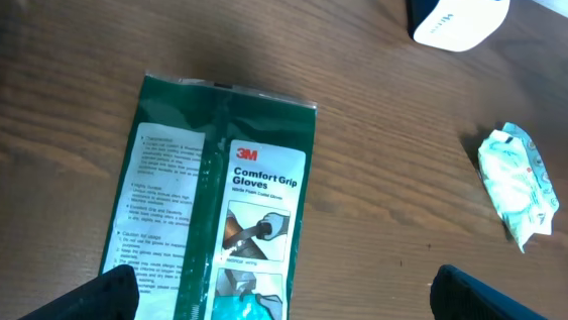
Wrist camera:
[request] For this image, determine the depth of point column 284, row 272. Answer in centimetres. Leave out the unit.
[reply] 24.0
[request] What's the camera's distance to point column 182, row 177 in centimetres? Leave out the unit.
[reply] 23.3
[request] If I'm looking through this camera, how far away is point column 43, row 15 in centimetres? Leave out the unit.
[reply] 24.1
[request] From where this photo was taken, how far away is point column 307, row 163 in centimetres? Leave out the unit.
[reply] 26.1
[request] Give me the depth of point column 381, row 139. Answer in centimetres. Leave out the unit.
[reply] 32.8
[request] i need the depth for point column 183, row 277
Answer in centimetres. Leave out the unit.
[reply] 22.0
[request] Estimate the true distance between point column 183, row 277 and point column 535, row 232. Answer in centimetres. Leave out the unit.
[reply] 39.6
